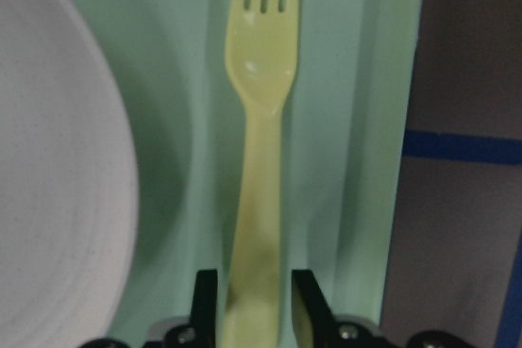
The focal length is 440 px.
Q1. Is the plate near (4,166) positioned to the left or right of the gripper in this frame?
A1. left

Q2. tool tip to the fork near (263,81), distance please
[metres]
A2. 0.079

